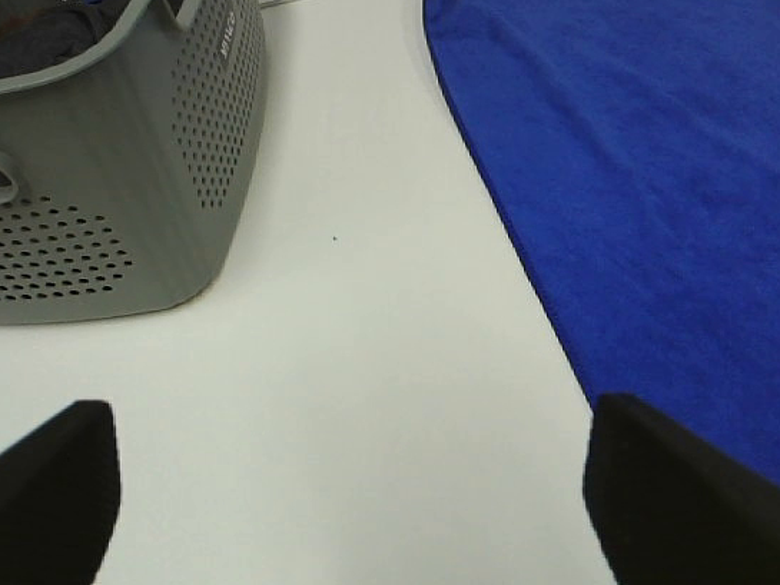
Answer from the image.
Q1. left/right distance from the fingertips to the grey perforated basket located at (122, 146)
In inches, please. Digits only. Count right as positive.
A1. -4.4

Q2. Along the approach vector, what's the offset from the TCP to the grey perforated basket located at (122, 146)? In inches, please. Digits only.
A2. 10.0

